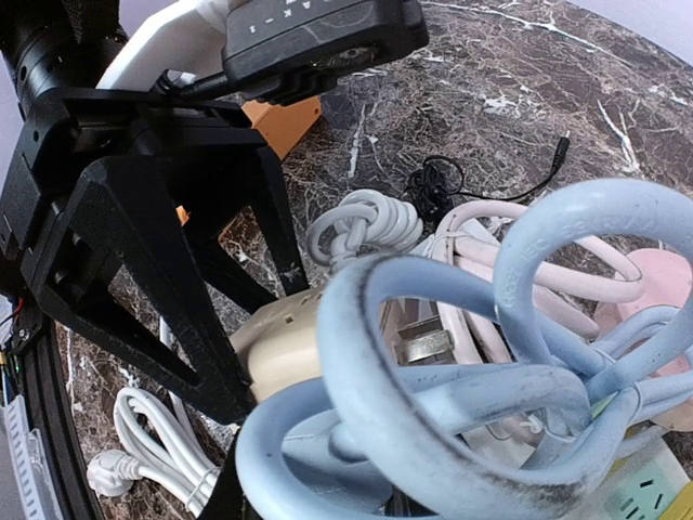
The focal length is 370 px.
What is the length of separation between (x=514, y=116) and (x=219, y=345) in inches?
11.01

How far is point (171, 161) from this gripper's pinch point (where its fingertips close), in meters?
0.096

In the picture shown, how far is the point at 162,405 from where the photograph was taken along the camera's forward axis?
217 mm

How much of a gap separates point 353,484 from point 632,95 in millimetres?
369

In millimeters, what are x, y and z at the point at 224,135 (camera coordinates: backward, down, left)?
(-124, -45, 40)

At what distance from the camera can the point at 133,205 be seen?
7.9 cm

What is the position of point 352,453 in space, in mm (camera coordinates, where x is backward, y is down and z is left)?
(-72, 41, -3)

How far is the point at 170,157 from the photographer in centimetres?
9.9

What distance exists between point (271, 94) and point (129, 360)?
0.091 m

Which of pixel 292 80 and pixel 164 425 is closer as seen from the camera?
pixel 292 80

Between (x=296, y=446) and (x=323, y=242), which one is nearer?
(x=296, y=446)

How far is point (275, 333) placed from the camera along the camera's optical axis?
0.353 ft

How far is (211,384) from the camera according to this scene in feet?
0.316

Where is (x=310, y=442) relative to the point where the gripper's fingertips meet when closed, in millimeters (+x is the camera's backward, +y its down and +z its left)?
(19, -12, 6)

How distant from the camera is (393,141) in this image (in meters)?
0.283

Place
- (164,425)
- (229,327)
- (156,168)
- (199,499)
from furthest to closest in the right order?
(229,327), (164,425), (156,168), (199,499)

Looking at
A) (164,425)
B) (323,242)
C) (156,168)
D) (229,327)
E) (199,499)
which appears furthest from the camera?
(229,327)

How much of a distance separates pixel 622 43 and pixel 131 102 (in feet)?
1.471

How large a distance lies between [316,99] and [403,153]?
0.099 m

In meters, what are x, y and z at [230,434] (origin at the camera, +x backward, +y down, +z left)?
(-0.211, 0.110, 0.067)

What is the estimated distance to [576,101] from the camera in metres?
0.252

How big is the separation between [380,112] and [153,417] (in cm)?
29.6

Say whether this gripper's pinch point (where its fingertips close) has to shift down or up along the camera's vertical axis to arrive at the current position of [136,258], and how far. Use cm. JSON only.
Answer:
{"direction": "up", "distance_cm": 5.2}

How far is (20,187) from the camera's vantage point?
7.6cm

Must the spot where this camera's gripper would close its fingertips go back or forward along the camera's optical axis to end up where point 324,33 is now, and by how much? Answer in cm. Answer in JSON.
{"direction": "back", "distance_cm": 1.8}

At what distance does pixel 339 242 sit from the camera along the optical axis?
175 mm
